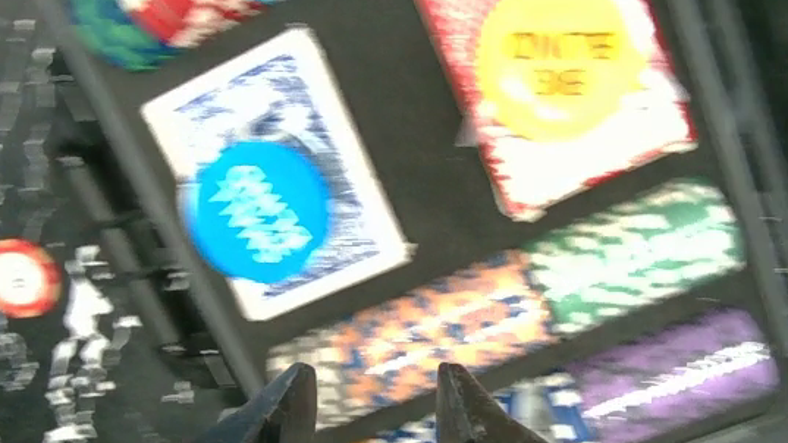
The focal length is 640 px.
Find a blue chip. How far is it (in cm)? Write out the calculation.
Pixel: (256, 207)
Edge pixels: (205, 257), (316, 168)
Size in pixels = √((316 - 205)² + (257 - 168)²) = 142 px
Physical size ≈ 5.2 cm
Distance from the camera = focal length × physical size / size in pixels = 640 × 5.2 / 142 = 23.4 cm
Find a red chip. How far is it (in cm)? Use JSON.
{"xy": [13, 269], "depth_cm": 31.4}
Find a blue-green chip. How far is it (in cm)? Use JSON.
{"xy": [118, 38], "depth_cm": 22.5}
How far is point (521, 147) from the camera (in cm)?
22.0
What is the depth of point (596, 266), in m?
0.22
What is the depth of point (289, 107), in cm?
22.6
